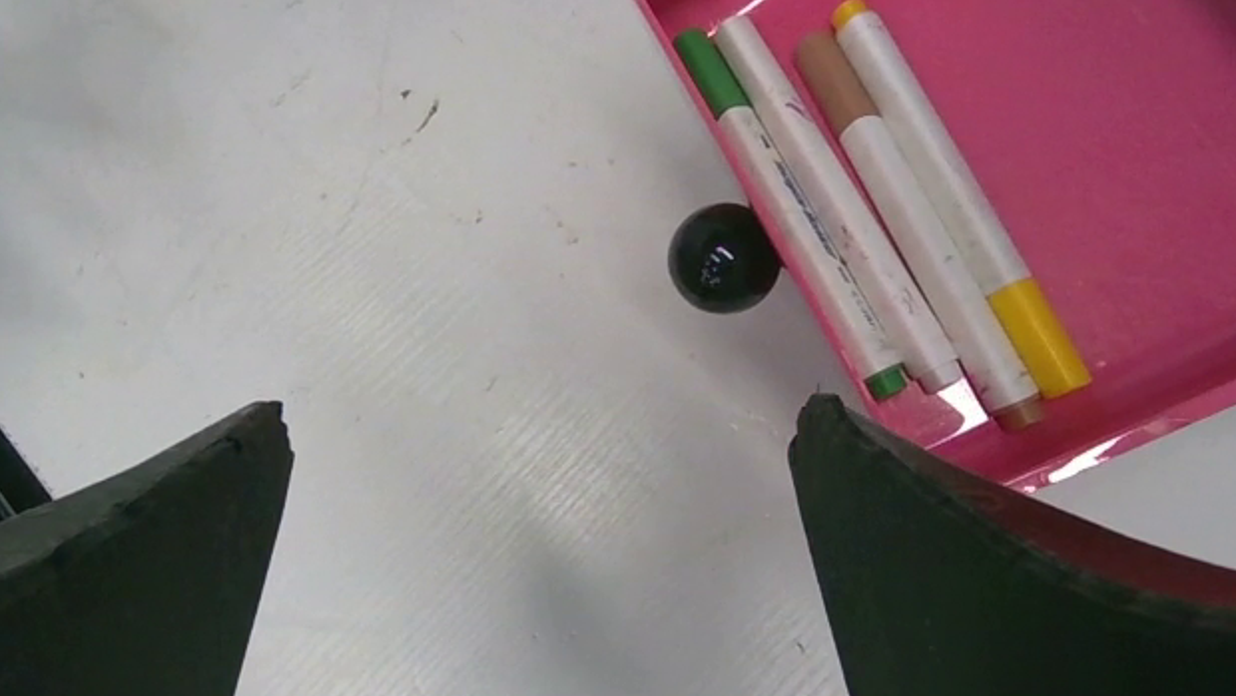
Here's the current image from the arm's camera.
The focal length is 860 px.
the black knob at (724, 262) span across: 2.7 cm
camera range to the pink drawer at (1129, 0): 23.1 cm
the yellow cap at (1019, 302) distance from viewpoint: 22.0 cm
distance from camera to the black knob at (724, 262): 22.8 cm
